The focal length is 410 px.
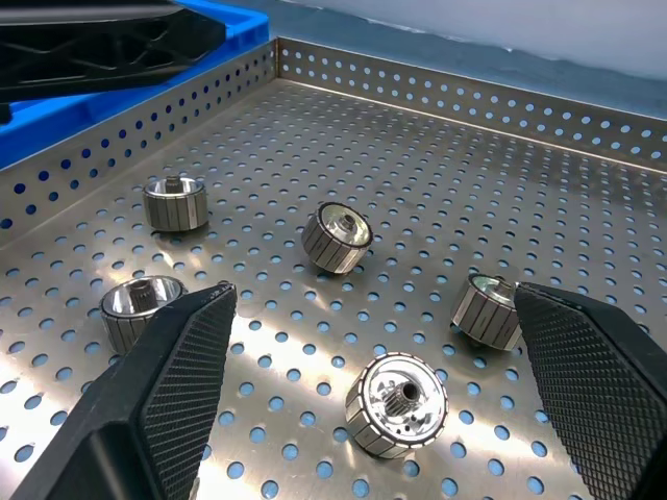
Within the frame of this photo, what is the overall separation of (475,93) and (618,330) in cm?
37.6

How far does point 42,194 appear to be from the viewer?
0.26 meters

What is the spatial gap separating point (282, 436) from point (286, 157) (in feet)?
0.75

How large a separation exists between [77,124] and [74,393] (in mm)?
184

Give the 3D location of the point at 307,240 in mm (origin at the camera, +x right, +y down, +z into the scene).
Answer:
(-12, -6, 242)

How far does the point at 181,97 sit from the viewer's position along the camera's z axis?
344 mm

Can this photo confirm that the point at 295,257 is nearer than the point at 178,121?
Yes

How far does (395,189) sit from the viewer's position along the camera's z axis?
32.1 centimetres

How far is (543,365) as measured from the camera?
89 millimetres

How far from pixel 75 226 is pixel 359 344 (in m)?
0.20

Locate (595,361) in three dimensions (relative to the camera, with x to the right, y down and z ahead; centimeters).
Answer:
(4.7, 2.0, 7.2)

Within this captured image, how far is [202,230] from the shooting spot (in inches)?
10.73

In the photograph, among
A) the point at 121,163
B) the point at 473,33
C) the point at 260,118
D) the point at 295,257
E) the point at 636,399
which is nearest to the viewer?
the point at 636,399

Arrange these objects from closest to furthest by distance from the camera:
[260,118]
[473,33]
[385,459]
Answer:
[385,459]
[260,118]
[473,33]

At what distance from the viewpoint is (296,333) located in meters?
0.22

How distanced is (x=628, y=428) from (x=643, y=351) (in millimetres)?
13

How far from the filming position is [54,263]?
243 mm

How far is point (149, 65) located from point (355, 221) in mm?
151

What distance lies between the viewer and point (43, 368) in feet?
0.62

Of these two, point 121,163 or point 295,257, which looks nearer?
point 295,257

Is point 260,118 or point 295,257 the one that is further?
point 260,118

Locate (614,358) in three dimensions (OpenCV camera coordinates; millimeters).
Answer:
(47, 18, 67)

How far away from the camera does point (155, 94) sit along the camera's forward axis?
1.055ft
